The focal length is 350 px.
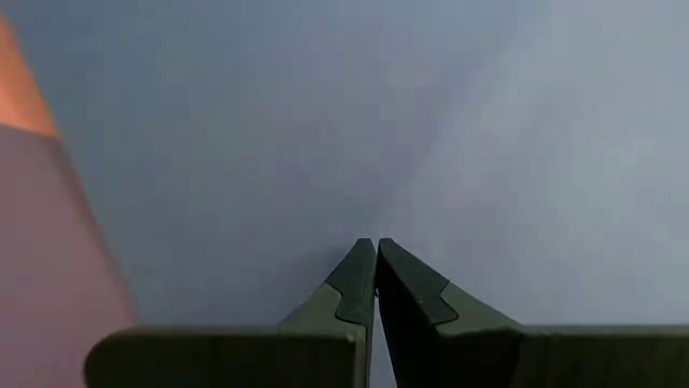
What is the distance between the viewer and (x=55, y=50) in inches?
4.57

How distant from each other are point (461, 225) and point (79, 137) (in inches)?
5.04

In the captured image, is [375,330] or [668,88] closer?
[375,330]

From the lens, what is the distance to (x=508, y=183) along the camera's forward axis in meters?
0.123

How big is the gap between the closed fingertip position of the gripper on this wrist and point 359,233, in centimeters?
1.0

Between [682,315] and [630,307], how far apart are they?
1.9cm

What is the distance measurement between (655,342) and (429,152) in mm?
93

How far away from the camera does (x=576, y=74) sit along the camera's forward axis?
136 millimetres

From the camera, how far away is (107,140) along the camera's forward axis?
11.2 centimetres

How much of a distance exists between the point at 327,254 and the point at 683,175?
0.138m

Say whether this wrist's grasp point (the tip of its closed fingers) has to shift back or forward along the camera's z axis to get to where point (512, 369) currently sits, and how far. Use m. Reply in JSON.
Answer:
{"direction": "back", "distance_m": 0.072}

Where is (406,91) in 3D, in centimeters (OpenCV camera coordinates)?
(2.3, -3.8, 12.6)

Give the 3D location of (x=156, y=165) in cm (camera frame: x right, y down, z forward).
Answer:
(-6.0, -1.0, 11.2)

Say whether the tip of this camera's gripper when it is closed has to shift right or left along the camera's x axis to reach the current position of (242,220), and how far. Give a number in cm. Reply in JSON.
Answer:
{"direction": "left", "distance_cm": 4.2}

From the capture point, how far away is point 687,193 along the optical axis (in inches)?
5.10

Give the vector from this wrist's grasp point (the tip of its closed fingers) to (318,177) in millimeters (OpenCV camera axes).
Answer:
(-19, -25, 7)

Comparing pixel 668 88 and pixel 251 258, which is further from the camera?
pixel 668 88

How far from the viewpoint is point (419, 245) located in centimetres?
11.5

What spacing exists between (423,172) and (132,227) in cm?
9.5

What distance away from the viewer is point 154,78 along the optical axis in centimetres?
11.8

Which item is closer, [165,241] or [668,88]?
[165,241]

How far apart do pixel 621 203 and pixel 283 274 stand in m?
0.123

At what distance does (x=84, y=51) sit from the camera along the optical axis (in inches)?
4.61

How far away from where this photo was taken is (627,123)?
5.25 inches

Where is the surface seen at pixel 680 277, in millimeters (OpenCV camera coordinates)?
(120, 29, 122)
